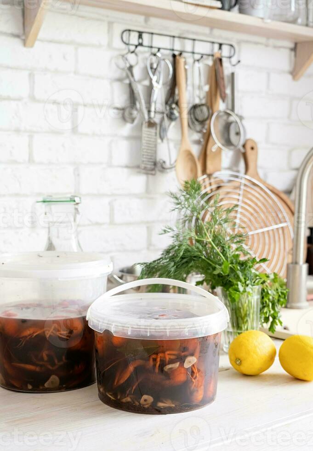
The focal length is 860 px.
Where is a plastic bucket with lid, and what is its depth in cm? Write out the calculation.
Pixel: (157, 347)
Edge pixels: (95, 358), (225, 328)
Size in the image = sqrt((225 - 95)^2 + (358 - 328)^2) = 133 px
Physical size ≈ 18.6 cm
Distance from the camera = focal length * physical size / size in the image = 860 * 18.6 / 133 = 120.3 cm
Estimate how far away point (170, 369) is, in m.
1.181
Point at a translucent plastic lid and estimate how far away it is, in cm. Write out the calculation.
Pixel: (158, 313)
Edge pixels: (88, 311), (227, 313)
Size in the image = sqrt((227 - 88)^2 + (313 - 311)^2) = 139 px
Physical size ≈ 20.1 cm
Distance from the camera = focal length * physical size / size in the image = 860 * 20.1 / 139 = 124.4 cm
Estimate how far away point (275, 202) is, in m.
2.053
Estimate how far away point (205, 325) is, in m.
1.203
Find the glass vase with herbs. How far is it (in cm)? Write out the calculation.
Pixel: (219, 262)
Edge pixels: (169, 194), (274, 331)
Size in the image = sqrt((274 - 169)^2 + (331 - 194)^2) = 173 px
Physical size ≈ 29.8 cm
Distance from the camera = focal length * physical size / size in the image = 860 * 29.8 / 173 = 148.1 cm
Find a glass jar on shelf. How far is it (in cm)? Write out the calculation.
Pixel: (62, 222)
Edge pixels: (60, 197), (64, 250)
Size in the image = sqrt((64 - 60)^2 + (250 - 197)^2) = 53 px
Physical size ≈ 9.4 cm
Distance from the camera = focal length * physical size / size in the image = 860 * 9.4 / 53 = 152.5 cm
